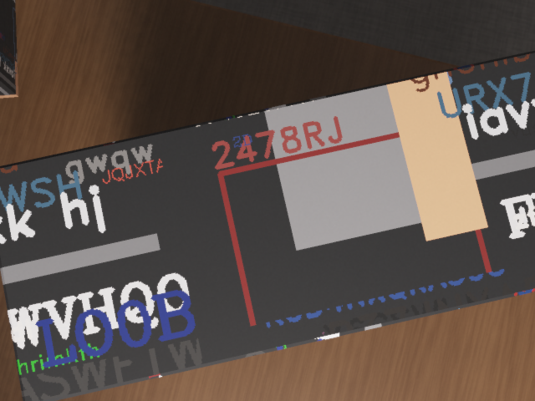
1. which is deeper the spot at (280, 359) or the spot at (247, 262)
the spot at (280, 359)
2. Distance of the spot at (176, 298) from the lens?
0.183 metres
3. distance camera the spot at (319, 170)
0.188 metres
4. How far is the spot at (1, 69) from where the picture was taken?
0.380 metres
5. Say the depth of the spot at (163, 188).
0.187 metres
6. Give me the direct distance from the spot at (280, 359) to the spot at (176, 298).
0.213 metres
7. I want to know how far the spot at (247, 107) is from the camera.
0.405 metres
